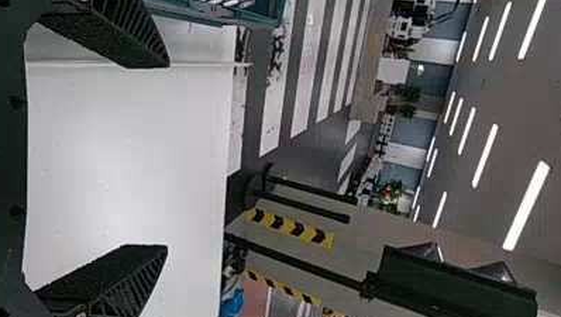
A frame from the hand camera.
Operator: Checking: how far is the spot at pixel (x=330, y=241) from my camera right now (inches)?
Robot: Approximately 99.7 in.
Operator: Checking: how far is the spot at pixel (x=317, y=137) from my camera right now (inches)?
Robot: Approximately 175.3 in.
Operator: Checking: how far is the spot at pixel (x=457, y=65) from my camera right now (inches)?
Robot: Approximately 482.3 in.
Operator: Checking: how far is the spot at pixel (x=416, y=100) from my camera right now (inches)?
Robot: Approximately 549.5 in.
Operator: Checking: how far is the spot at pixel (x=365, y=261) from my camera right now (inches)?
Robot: Approximately 96.0 in.
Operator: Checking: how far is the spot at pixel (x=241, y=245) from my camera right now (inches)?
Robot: Approximately 73.1 in.
